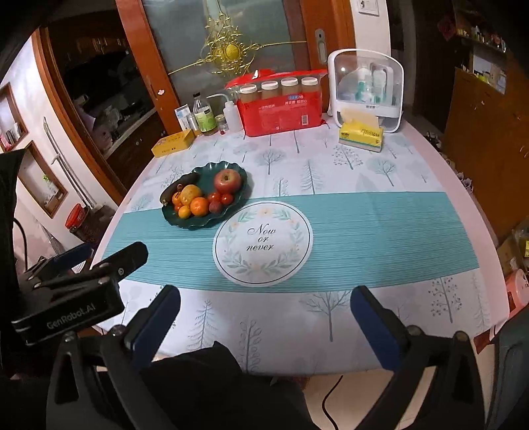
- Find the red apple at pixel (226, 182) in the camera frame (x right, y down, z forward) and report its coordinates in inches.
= -3.5, -4.1, 17.9
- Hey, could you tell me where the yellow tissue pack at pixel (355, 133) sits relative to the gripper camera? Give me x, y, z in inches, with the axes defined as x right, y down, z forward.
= 10.5, -11.0, 20.1
